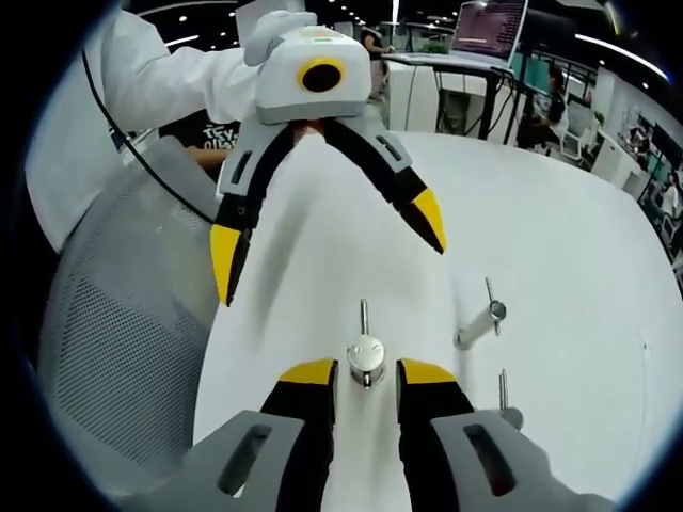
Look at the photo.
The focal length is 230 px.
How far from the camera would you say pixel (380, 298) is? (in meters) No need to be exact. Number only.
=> 0.19
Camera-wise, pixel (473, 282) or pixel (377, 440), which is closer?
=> pixel (377, 440)
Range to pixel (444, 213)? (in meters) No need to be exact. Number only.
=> 0.25
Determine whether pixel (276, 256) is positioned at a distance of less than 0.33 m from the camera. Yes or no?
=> Yes
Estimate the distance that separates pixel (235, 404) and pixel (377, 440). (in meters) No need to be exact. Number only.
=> 0.12
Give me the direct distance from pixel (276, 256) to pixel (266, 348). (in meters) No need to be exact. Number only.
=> 0.10
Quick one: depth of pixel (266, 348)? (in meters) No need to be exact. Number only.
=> 0.17
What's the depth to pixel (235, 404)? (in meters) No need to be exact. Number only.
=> 0.14
